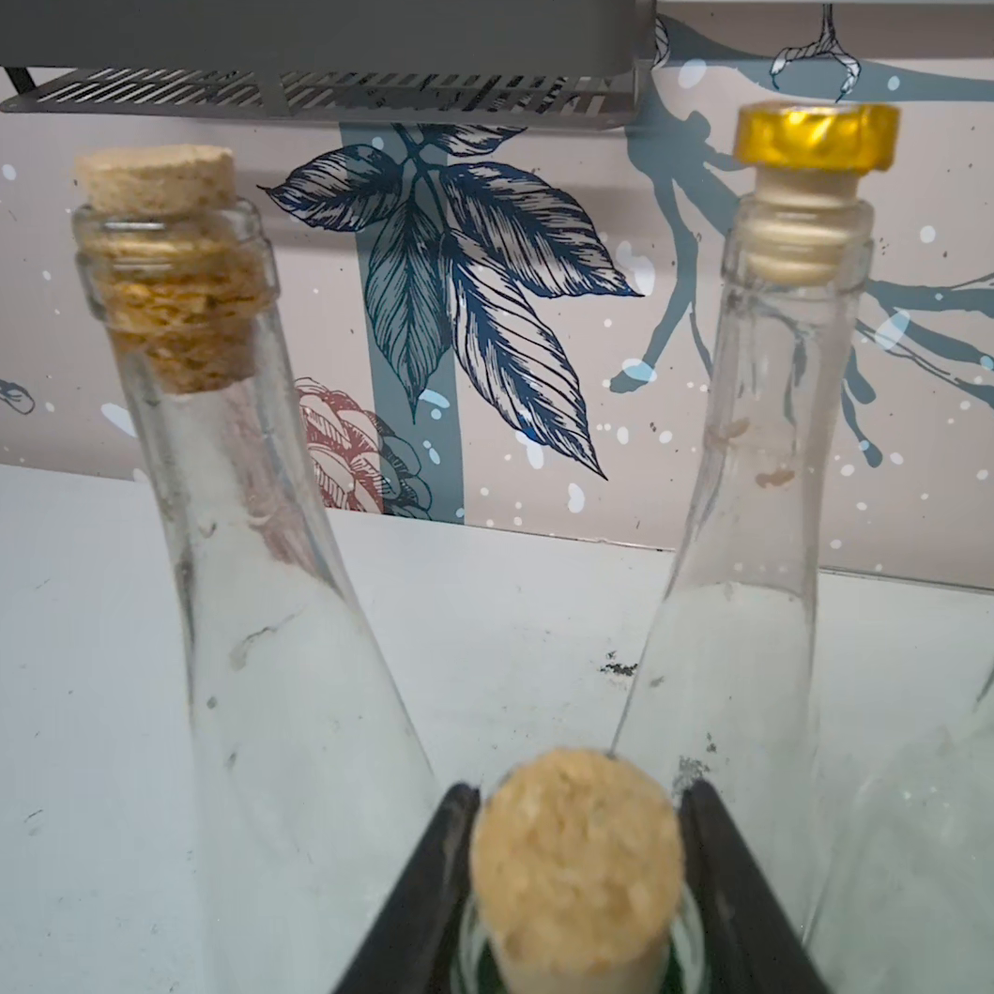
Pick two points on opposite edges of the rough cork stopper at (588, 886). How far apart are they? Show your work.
True span ≈ 2.2 cm
Opposite edges: (473, 886), (682, 886)
Span in the image = 682 - 473 = 209 px
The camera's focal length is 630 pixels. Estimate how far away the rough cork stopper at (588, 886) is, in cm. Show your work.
Distance from the camera = focal length × true span / span in the image = 630 × 2.2 / 209 = 6.6 cm
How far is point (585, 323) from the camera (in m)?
0.544
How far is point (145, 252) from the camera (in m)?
0.097
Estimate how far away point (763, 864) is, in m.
0.176
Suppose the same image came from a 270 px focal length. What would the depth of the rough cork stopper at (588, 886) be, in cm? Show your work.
Distance from the camera = focal length × true span / span in the image = 270 × 2.2 / 209 = 2.8 cm
